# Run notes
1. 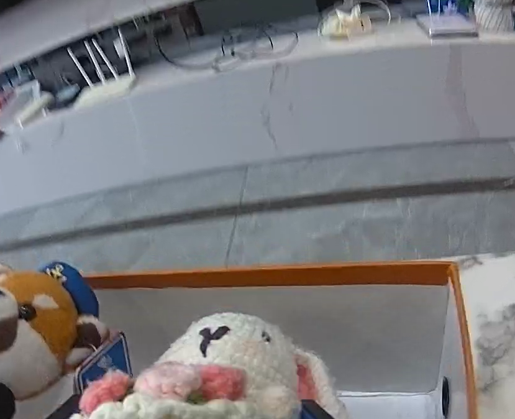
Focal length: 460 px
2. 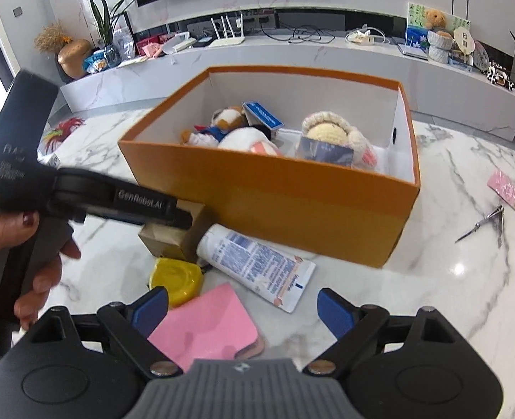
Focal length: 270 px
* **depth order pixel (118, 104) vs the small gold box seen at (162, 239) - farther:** pixel (118, 104)
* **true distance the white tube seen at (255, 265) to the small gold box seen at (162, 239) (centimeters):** 9.2
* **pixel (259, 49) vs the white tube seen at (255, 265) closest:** white tube seen at (255, 265)
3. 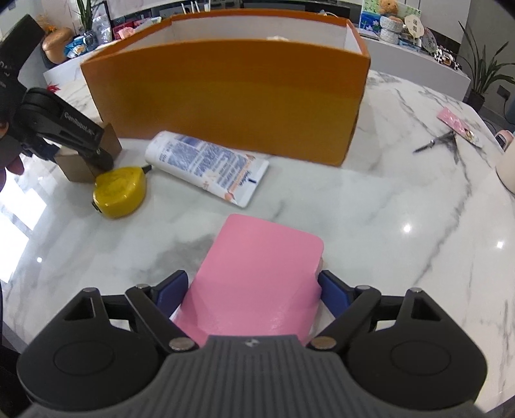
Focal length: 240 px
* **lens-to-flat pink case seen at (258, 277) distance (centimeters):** 12.3
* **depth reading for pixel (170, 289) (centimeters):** 10.9
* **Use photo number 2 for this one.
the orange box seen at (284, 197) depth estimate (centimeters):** 22.0
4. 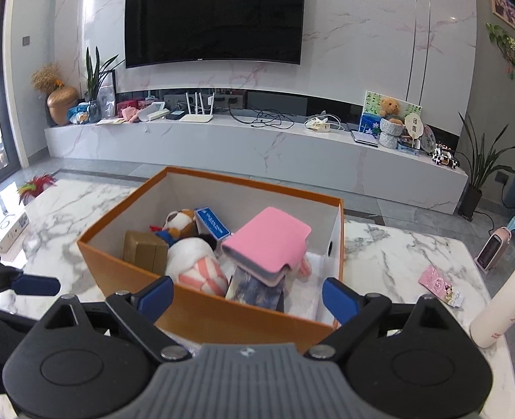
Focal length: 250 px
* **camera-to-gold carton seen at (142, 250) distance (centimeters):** 26.7
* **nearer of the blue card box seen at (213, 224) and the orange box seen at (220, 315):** orange box
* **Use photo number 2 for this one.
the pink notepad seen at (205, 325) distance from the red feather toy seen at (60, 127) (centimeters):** 74.3
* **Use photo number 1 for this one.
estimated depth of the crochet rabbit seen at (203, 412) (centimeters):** 10.4
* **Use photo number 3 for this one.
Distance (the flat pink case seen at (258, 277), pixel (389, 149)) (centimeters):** 22.2
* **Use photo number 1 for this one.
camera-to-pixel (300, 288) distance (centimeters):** 21.9
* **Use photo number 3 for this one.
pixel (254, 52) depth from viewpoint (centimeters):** 14.8
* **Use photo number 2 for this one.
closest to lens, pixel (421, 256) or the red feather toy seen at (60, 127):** pixel (421, 256)
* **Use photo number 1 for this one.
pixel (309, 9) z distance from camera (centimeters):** 133.8
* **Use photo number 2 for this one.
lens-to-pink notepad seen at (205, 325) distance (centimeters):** 20.6
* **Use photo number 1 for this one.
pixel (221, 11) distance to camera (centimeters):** 134.1
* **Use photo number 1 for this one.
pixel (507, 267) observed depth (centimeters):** 33.6
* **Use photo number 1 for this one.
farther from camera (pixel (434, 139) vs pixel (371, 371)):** pixel (434, 139)
